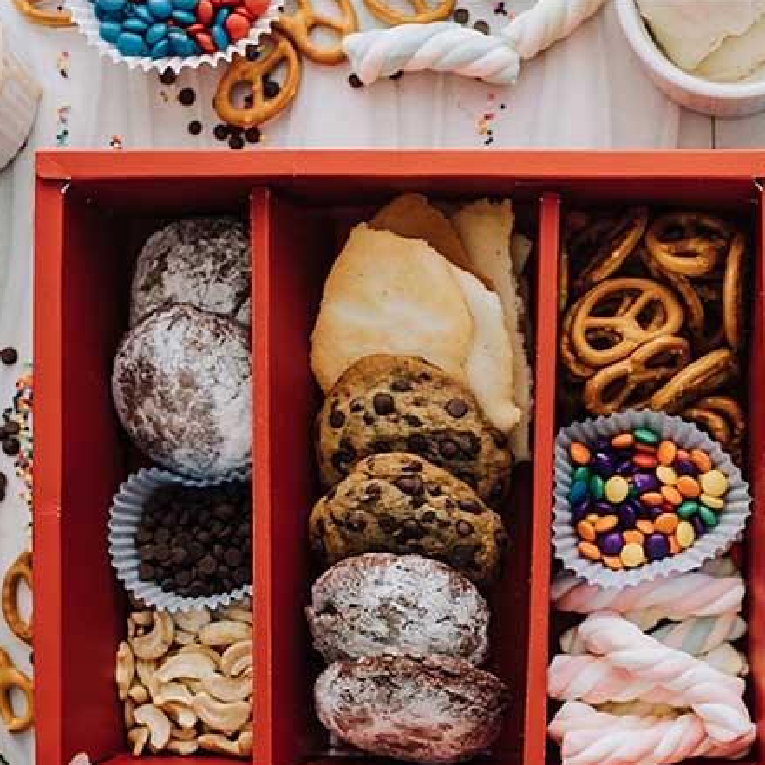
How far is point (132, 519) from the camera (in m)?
0.582
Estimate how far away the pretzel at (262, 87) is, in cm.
62.0
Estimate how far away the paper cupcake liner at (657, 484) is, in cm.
57.1
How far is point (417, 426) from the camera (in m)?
0.564
